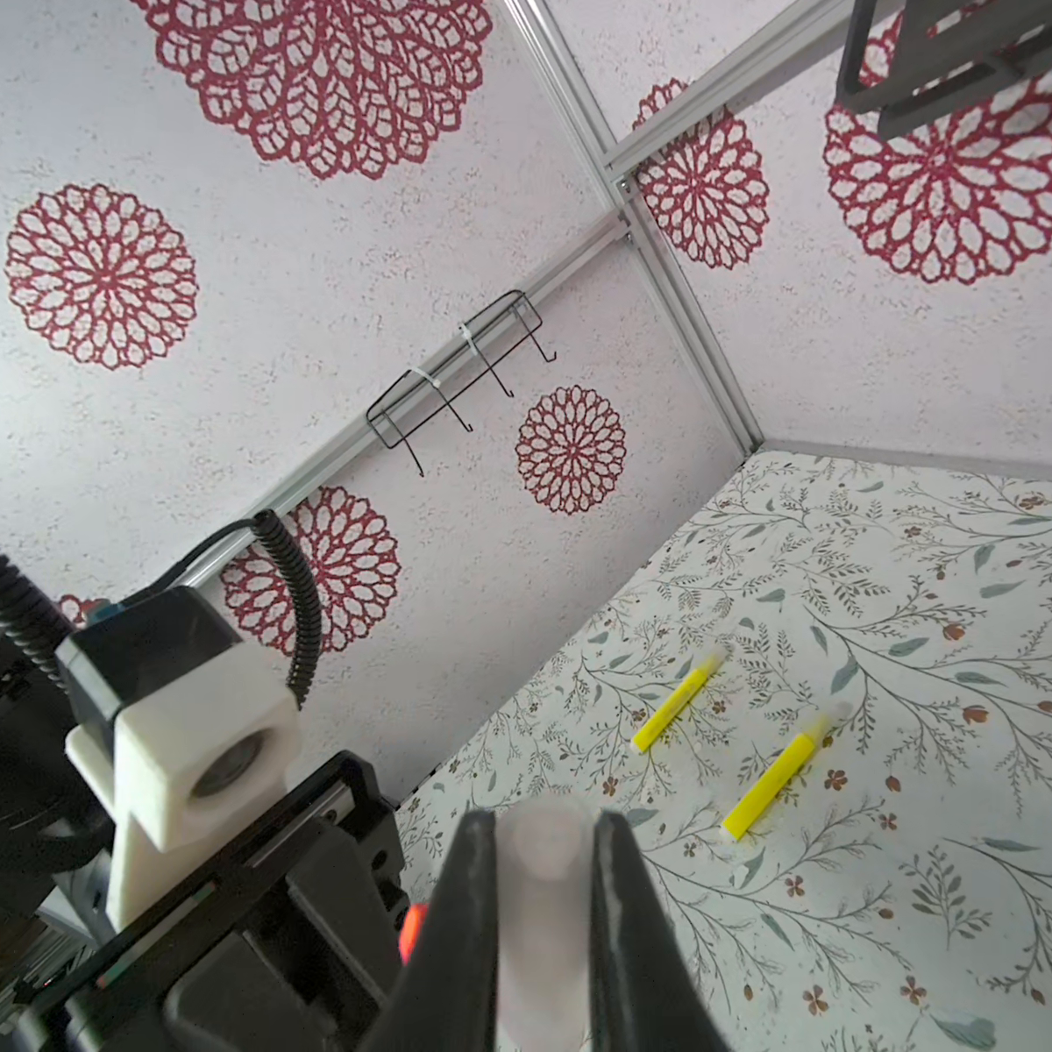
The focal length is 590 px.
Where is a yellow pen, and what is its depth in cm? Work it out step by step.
Pixel: (712, 663)
Endpoints: (636, 748), (723, 649)
Size in the image = sqrt((723 - 636)**2 + (748 - 649)**2) = 132 px
Actual size ~ 12.9 cm
Depth = focal length * actual size / size in the image = 590 * 12.9 / 132 = 57.7 cm
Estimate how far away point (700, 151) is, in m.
0.659
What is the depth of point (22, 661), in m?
0.184
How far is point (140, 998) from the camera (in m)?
0.145
